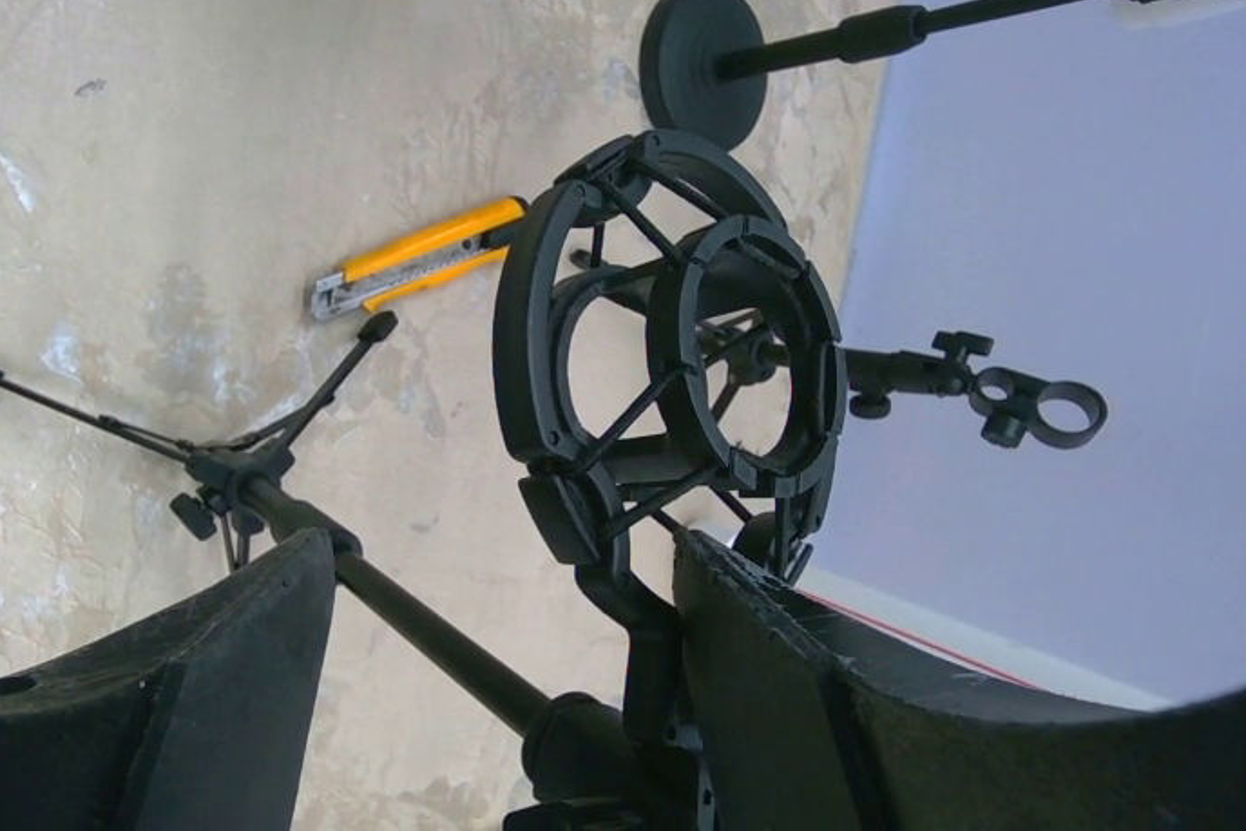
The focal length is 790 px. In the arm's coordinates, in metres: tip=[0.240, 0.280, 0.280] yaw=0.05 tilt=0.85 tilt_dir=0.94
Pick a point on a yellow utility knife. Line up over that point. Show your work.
Yellow utility knife: at (421, 257)
Spot straight below the gripper: (165, 374)
Offset right in the picture ≈ 0.128 m
Offset up in the picture ≈ 0.053 m
Picture right, in the arm's axes = (cos(yaw), sin(yaw)) = (cos(0.05), sin(0.05)) = (0.999, 0.050)
Picture up, in the arm's axes = (-sin(yaw), cos(yaw)) = (-0.050, 0.999)
Move = offset right × picture right + offset up × picture up = 0.128 × (0.999, 0.050) + 0.053 × (-0.050, 0.999) = (0.125, 0.059) m
New position = tip + move = (0.240, 0.280) + (0.125, 0.059) = (0.365, 0.339) m
Distance to move = √(0.125² + 0.059²) = 0.138 m
Lined up before moving (within 0.02 m)? 0.138 ≥ 0.02, so no
